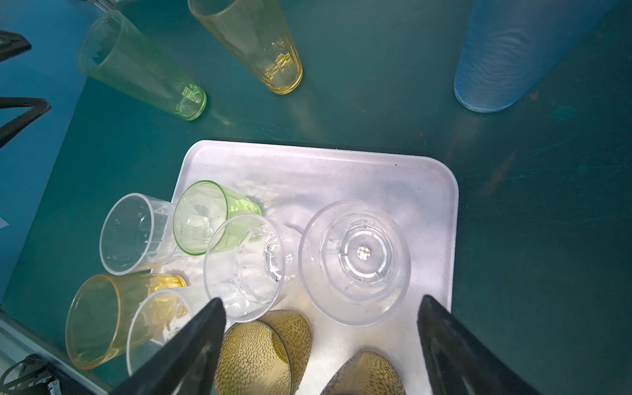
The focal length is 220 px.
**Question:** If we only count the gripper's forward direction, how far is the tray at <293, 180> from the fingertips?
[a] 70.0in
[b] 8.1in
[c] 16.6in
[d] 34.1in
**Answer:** [b] 8.1in

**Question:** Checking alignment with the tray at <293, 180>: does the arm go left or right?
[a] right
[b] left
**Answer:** [b] left

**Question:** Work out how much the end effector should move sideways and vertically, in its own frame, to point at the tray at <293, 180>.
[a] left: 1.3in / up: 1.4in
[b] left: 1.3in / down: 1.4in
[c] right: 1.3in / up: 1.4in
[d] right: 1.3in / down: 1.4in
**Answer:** [b] left: 1.3in / down: 1.4in

